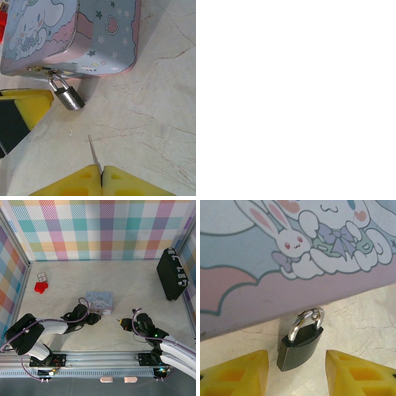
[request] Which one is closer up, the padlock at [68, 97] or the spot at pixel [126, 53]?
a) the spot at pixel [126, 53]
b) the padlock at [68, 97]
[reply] a) the spot at pixel [126, 53]
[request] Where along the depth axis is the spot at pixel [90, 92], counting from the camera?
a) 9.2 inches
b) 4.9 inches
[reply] a) 9.2 inches
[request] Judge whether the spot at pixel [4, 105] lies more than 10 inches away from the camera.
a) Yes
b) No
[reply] b) No
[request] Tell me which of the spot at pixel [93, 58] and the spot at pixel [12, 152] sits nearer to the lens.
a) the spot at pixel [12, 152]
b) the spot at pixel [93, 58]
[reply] b) the spot at pixel [93, 58]
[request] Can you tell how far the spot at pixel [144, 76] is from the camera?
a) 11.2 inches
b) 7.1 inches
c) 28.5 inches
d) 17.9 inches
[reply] b) 7.1 inches
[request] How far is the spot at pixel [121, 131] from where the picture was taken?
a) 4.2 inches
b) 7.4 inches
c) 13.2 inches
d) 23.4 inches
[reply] b) 7.4 inches
